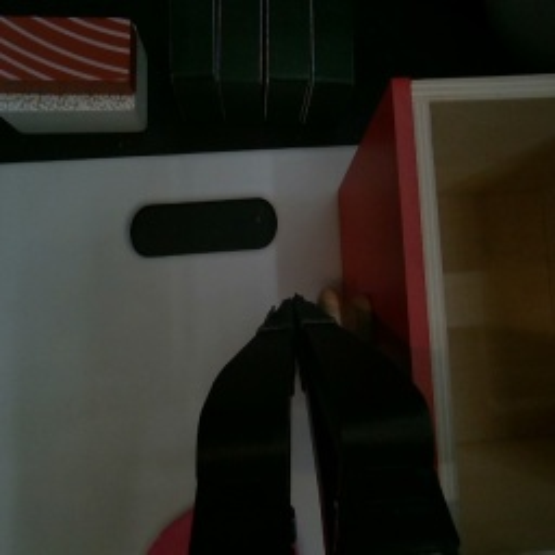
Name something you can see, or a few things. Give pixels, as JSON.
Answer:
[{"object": "drawer knob", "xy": [330, 300]}, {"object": "red-striped toy", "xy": [76, 48]}]

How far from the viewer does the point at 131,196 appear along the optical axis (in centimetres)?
17.8

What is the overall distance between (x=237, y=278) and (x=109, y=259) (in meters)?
0.066

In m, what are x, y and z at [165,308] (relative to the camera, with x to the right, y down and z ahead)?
(-0.056, 0.012, 0.175)

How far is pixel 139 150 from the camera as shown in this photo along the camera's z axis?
18.4cm

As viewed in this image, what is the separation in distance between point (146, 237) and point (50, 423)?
0.082m

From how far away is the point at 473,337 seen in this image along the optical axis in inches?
7.31

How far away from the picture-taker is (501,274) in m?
0.190

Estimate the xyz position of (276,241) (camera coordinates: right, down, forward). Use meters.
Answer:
(0.001, -0.015, 0.183)

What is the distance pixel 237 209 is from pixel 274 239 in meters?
0.023

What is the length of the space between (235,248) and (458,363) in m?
0.130

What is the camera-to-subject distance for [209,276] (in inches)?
7.01

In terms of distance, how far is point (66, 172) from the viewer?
0.575 feet

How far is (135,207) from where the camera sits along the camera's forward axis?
0.177 m

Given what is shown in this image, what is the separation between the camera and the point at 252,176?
0.184m
